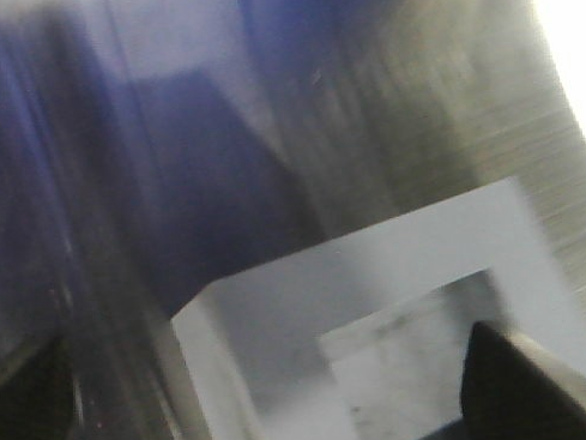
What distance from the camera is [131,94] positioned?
0.232 metres

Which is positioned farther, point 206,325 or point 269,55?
point 269,55

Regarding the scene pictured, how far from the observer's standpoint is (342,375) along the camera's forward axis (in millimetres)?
145

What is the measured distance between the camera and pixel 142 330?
205mm

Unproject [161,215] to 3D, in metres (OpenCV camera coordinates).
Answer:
(-0.049, -0.002, 0.219)

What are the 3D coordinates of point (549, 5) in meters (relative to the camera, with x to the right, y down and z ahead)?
(0.132, -0.111, 0.313)

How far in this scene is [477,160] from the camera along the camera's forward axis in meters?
0.272

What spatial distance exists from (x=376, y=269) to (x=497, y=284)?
0.033 metres

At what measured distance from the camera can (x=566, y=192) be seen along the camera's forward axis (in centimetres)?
28.3

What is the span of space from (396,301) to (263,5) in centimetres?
16.4

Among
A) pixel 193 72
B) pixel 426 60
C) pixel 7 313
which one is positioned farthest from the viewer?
pixel 426 60

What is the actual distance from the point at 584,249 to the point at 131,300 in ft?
0.665

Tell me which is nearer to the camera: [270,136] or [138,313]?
[138,313]

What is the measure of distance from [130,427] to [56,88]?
0.128 metres

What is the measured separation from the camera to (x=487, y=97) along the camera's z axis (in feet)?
0.933

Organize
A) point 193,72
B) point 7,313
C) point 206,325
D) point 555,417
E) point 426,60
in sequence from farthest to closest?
1. point 426,60
2. point 193,72
3. point 7,313
4. point 206,325
5. point 555,417

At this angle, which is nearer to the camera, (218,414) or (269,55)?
(218,414)

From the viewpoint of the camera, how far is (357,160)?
253 millimetres

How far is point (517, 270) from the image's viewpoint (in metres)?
0.162

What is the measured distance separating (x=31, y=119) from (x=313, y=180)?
110mm

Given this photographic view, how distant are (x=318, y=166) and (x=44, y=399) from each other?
16.7 centimetres

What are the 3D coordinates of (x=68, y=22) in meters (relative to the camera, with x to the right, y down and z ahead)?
(-0.089, -0.079, 0.234)

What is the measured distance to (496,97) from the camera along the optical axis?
286 mm
